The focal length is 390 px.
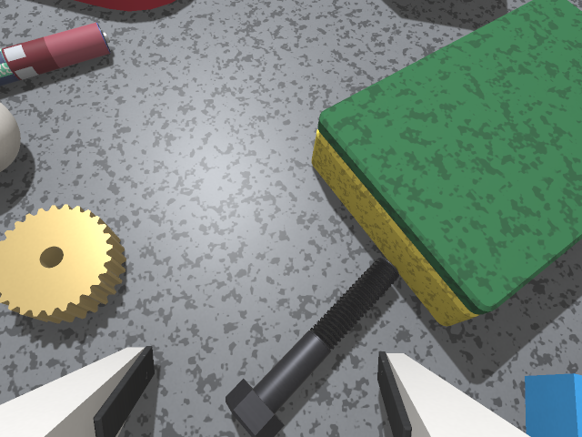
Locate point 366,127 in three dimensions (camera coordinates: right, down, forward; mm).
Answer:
(20, -25, 104)

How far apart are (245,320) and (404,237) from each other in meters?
0.048

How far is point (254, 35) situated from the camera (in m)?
0.150

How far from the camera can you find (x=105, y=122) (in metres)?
0.130

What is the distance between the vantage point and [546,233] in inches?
3.69

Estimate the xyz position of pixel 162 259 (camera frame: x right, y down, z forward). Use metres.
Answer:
(-0.037, 0.012, 0.112)

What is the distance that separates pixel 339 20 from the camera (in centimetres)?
15.6

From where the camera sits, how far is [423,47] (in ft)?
0.499

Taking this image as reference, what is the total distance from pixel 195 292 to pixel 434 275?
0.064 m

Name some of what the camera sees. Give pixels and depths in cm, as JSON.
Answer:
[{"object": "battery", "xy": [52, 53], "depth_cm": 13.0}, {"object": "bolt", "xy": [307, 353], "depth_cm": 9.4}, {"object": "gear", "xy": [67, 280], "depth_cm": 9.7}, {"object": "sponge", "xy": [468, 159], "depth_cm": 10.1}]

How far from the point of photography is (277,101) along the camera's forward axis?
0.138 meters

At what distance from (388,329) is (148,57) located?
0.126 m

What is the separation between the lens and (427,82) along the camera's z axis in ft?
0.366

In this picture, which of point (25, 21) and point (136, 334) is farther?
point (25, 21)

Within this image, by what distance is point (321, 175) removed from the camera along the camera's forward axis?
0.404ft

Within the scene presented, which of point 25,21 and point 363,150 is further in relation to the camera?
point 25,21

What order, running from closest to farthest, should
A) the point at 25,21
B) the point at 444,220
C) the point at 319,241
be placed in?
the point at 444,220
the point at 319,241
the point at 25,21

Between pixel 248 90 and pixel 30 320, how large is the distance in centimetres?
9.8
